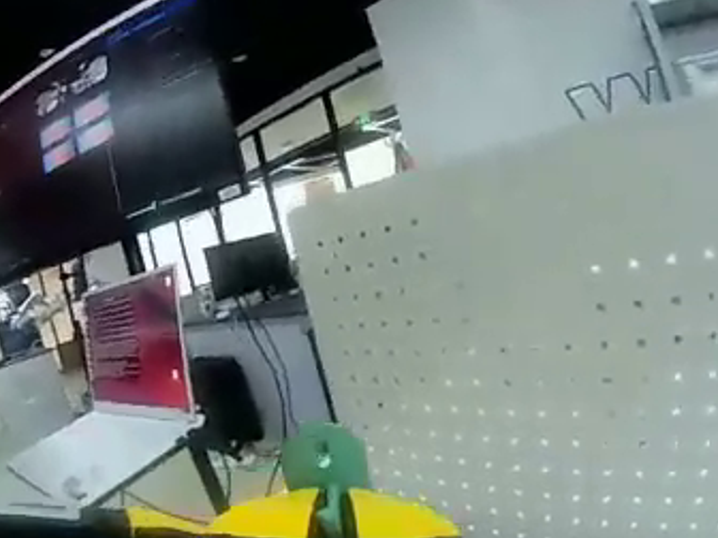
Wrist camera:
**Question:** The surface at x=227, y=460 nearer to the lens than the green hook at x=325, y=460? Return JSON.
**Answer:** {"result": false}

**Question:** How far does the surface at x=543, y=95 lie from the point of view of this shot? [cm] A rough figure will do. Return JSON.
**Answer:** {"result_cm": 246}

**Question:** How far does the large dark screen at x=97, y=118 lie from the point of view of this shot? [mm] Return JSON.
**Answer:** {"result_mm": 577}

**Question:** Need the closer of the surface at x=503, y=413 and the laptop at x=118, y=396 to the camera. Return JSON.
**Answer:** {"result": "surface at x=503, y=413"}

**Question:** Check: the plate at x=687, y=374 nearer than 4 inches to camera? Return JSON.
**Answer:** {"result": false}

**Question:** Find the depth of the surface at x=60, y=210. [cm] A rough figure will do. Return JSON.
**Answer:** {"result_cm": 60}

